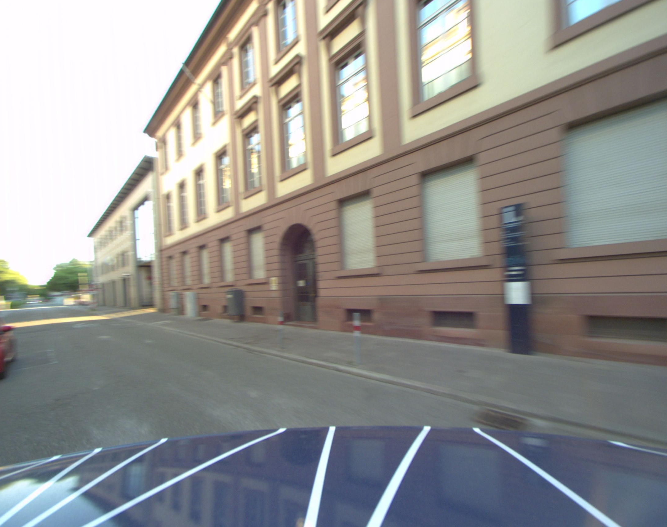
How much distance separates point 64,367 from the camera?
6.67m

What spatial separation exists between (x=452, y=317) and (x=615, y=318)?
2.55 metres

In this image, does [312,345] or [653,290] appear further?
[312,345]

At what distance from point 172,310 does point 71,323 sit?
6.62 m

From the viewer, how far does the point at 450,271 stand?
6.14 meters

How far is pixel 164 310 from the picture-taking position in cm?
2020

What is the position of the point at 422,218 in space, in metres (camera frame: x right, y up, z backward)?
(2.15, 1.06, -6.91)

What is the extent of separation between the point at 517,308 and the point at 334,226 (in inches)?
206

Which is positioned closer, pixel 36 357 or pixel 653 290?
pixel 653 290

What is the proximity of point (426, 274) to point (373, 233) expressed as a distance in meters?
1.90

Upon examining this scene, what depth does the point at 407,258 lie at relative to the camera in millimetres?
6960

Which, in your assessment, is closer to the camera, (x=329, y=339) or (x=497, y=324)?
(x=497, y=324)

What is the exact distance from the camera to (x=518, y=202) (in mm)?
5428

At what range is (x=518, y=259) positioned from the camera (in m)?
5.09

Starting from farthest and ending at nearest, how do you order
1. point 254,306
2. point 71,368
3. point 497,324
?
point 254,306 > point 71,368 > point 497,324

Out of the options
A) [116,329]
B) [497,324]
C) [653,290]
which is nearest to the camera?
[653,290]

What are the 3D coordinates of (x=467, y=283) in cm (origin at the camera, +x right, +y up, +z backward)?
(285, -44, -598)

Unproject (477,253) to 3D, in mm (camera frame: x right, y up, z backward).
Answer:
(3093, 200, -6087)

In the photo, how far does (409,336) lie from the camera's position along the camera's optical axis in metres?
6.78

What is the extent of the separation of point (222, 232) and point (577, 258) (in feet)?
43.7

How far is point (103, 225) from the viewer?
37.2 metres

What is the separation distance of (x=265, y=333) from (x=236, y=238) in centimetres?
515

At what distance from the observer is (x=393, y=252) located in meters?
7.24
